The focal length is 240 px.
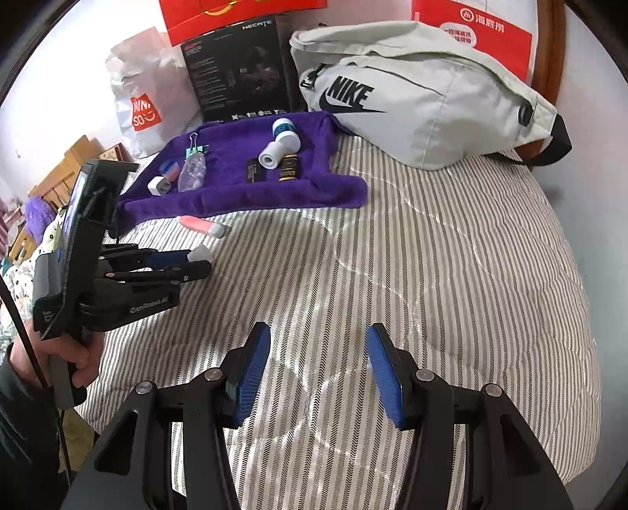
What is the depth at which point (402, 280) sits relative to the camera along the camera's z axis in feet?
0.681

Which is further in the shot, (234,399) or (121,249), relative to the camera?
(121,249)

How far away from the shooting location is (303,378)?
17.0 cm

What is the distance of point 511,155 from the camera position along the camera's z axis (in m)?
0.292

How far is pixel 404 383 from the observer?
72 mm

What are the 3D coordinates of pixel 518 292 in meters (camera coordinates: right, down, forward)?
(0.205, 0.027, 0.185)

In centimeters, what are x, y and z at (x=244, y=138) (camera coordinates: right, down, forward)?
(-13.4, -23.1, 37.6)

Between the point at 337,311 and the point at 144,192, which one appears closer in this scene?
the point at 337,311

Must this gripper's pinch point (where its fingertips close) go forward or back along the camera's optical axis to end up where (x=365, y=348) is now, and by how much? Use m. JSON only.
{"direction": "forward", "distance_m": 0.049}

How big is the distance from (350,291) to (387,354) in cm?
11.8

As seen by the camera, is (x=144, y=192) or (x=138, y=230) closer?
(x=138, y=230)

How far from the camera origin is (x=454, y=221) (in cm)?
23.9

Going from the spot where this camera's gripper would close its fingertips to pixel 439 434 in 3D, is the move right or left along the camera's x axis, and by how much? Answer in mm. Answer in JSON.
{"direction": "right", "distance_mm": 32}

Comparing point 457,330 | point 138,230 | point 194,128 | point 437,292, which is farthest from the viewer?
point 194,128

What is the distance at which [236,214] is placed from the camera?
0.276 meters

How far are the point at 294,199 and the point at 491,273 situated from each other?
22.3 centimetres

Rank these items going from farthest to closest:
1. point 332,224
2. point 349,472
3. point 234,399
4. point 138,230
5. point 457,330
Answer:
point 138,230 → point 332,224 → point 457,330 → point 349,472 → point 234,399

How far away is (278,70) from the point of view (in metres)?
0.335

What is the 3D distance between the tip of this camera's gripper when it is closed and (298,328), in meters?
0.067

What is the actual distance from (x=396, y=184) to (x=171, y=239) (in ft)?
0.967

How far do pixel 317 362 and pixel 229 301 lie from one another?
3.89 inches

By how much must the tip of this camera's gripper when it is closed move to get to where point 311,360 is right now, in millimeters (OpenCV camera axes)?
(-7, 36, 48)

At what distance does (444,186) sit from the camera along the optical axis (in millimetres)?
272

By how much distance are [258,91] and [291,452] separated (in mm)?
548

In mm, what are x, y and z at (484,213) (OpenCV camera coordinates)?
(206, -66, 243)

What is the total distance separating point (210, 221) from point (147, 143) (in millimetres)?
372

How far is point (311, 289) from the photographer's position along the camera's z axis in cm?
21.1
